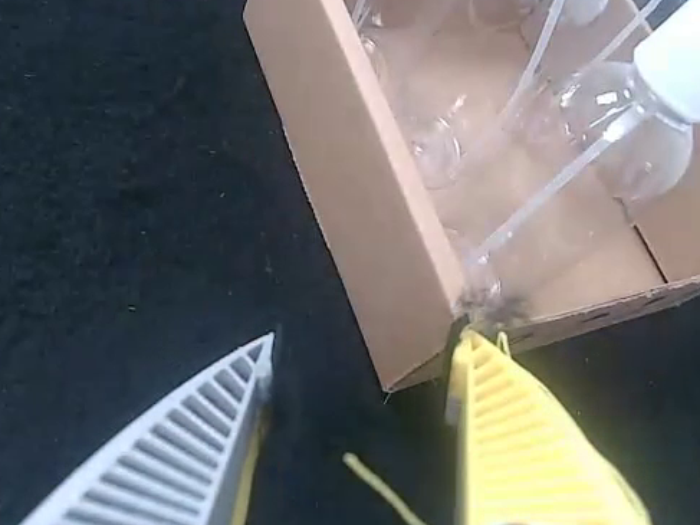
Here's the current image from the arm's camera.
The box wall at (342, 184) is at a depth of 21.0 cm.
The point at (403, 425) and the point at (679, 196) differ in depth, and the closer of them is the point at (403, 425).
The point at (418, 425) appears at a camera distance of 20.7 cm.
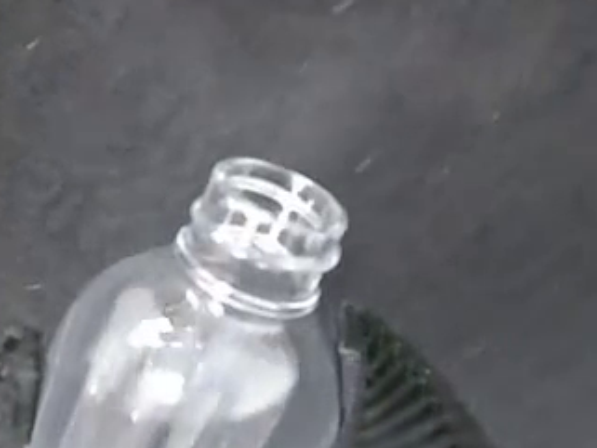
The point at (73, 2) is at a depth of 13.8 cm.
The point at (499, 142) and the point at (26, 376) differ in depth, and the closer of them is the point at (26, 376).
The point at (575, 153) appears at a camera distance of 15.0 cm.
